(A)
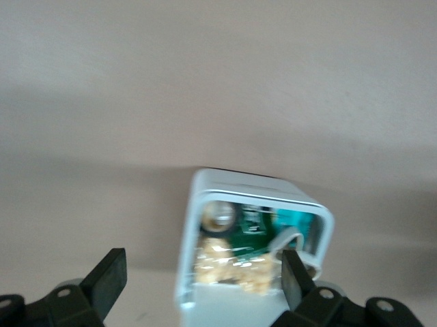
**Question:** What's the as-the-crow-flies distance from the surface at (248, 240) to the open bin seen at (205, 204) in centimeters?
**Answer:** roughly 6.6cm

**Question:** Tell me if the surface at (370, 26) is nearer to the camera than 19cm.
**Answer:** no

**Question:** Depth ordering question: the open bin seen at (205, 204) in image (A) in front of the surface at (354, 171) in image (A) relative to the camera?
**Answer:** yes

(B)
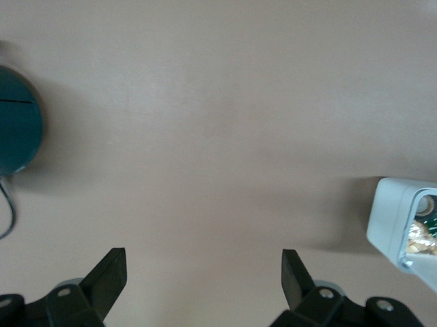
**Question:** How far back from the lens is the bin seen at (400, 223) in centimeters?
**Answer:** I'd estimate 44.6cm.

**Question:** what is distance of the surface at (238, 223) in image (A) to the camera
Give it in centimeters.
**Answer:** The surface at (238, 223) in image (A) sits about 27.8cm away.

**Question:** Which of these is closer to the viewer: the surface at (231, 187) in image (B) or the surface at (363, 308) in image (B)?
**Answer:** the surface at (363, 308) in image (B)

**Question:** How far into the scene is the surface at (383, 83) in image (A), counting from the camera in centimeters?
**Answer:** Looks like 36.6cm.

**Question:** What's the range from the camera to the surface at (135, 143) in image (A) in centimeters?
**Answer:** Approximately 35.7cm.

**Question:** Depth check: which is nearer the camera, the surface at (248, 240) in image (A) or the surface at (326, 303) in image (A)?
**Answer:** Should be the surface at (326, 303) in image (A).

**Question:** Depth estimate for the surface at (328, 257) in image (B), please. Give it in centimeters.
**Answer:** About 57.0cm.

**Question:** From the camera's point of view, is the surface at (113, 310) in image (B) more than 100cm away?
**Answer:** no

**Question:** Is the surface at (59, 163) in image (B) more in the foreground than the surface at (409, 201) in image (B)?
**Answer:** no

